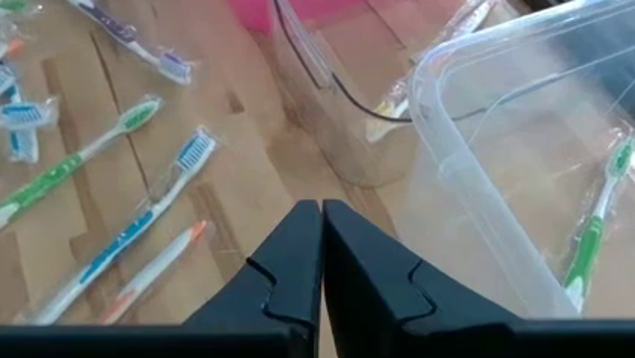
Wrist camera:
**Point (578, 118) farther than point (492, 224) by in cm? Reply in plain English.**
How much farther point (578, 118) is than point (492, 224) from the camera: 19.6 centimeters.

**Point (227, 49) farther than point (314, 49) by in cm? Reply in plain English.**
How much farther point (227, 49) is than point (314, 49) from the camera: 11.0 centimeters.

**Point (521, 168) farther than point (527, 40) by in cm? Reply in plain English.**
How much farther point (521, 168) is than point (527, 40) from the camera: 14.2 centimeters.

**Does point (311, 165) lie beyond 60 centimeters of the camera?**
No.

